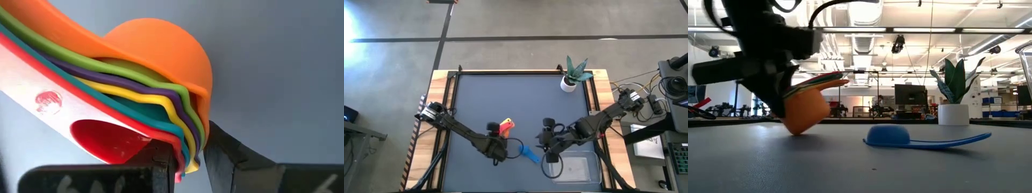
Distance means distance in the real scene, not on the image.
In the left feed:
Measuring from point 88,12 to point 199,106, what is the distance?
6.28 inches

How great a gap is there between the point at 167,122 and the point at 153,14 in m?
0.107

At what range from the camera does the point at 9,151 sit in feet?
1.063

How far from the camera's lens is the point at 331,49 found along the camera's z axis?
103mm

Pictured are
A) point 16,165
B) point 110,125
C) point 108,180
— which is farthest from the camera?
point 16,165

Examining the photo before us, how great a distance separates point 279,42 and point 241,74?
0.100ft

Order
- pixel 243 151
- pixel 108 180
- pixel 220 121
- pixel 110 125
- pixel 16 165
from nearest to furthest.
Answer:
1. pixel 108 180
2. pixel 243 151
3. pixel 110 125
4. pixel 220 121
5. pixel 16 165

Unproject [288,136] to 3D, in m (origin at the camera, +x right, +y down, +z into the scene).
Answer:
(0.082, 0.027, 0.123)

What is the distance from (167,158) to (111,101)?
0.107ft

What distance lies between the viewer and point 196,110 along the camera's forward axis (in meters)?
0.084

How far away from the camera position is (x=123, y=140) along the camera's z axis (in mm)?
110

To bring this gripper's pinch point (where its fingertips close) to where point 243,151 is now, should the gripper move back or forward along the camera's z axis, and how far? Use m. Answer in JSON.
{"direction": "back", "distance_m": 0.043}

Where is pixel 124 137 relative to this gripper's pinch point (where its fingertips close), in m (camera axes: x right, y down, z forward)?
(-0.041, 0.006, 0.001)

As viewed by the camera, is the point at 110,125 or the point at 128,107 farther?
the point at 110,125

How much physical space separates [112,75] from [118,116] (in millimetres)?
18

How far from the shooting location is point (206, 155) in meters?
0.081

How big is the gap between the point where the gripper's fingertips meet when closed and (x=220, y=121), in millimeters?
41

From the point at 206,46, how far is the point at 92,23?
0.392 ft

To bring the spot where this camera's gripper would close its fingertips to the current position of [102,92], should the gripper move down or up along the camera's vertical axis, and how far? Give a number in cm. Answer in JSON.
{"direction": "up", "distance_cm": 2.1}

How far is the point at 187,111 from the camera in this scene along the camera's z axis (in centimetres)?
7.9

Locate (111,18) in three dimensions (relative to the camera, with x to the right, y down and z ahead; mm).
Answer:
(-58, -75, 163)

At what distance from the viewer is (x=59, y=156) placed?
0.260 metres

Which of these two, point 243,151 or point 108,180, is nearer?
point 108,180

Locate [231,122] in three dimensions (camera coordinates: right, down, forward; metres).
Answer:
(0.046, 0.020, 0.137)

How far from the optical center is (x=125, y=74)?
0.234 ft

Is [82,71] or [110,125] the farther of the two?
[110,125]

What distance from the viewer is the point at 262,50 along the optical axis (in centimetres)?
11.7
